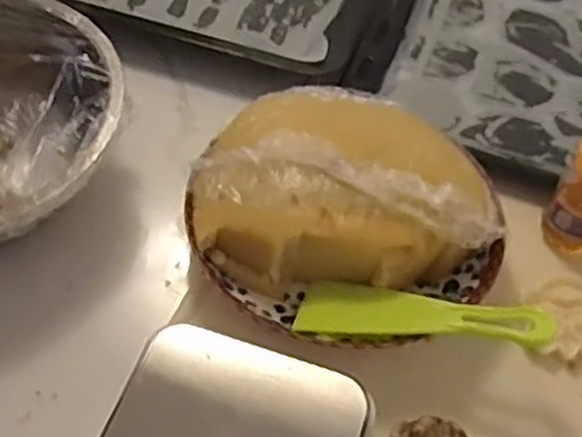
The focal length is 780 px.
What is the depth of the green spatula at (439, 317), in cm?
43.8
